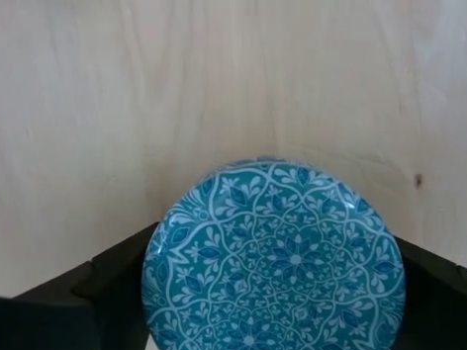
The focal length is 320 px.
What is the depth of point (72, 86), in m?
0.107
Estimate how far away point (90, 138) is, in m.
0.109
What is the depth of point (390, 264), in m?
0.070
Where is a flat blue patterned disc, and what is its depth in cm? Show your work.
Position in the image: (273, 258)
Opposite edges: (144, 257), (401, 257)
Size in the image = 401 − 144 = 257 px
Real size ≈ 5.7 cm
Depth = focal length × real size / size in the image = 320 × 5.7 / 257 = 7.1 cm
